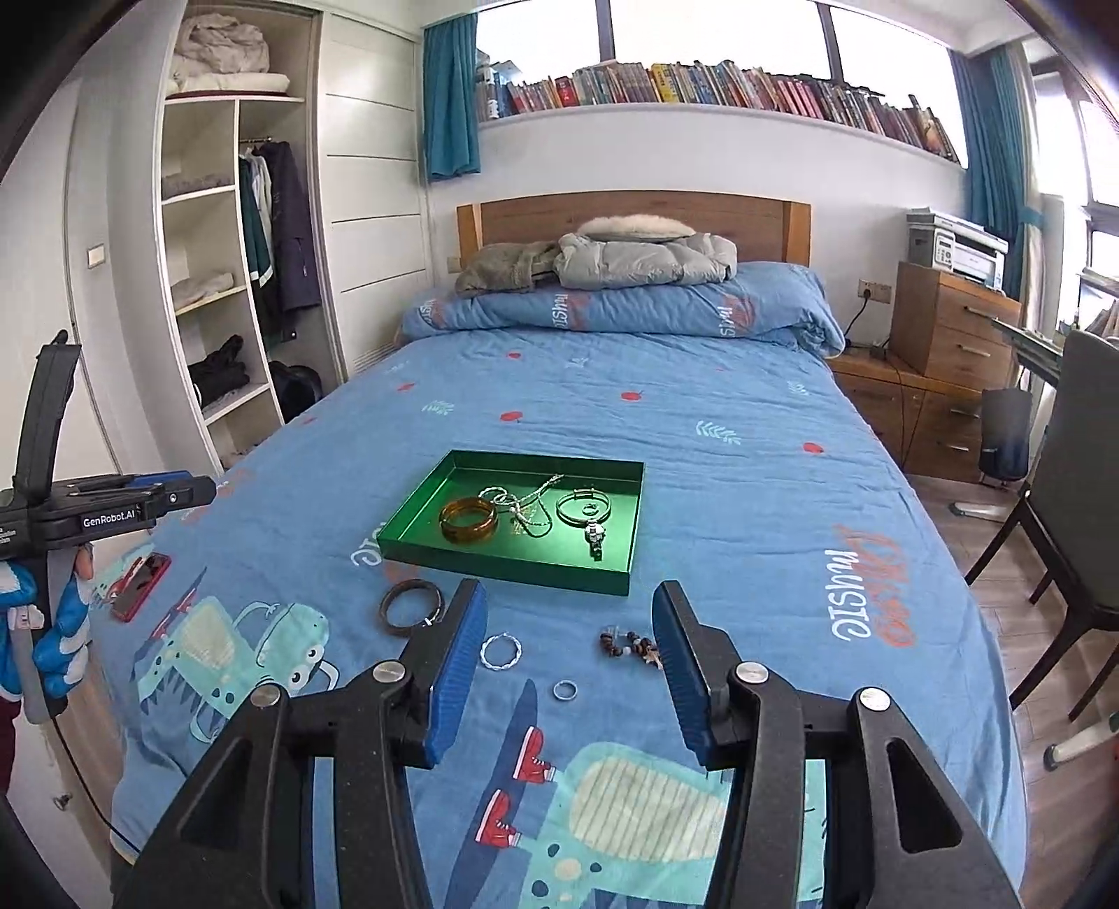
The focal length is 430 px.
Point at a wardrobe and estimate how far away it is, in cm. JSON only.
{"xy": [231, 280], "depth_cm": 102.4}
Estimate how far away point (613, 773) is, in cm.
27.6
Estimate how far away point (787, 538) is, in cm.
49.0
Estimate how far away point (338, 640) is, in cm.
39.2
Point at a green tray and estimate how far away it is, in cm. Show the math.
Pixel: (415, 507)
Edges: (403, 503), (637, 529)
Size in pixels = √((637 - 403)² + (529 - 503)²) = 235 px
Actual size ≈ 30.6 cm
Depth = focal length · actual size / size in pixels = 430 · 30.6 / 235 = 56.0 cm
